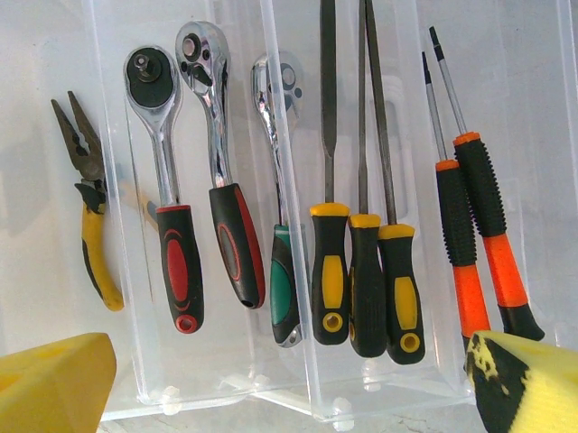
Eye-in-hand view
Prompt: How far off is pixel x=205, y=188 from whoever took this picture (centimetres)? A rough figure will do.
Response: 26

Prompt: In this picture, how far from the camera is pixel x=386, y=65 (centimetres)? A rough figure will do.
Response: 27

Prompt: What is the Euclidean distance between pixel x=179, y=194 and pixel x=205, y=188 (centimetres)? A rough figure will do.
Response: 8

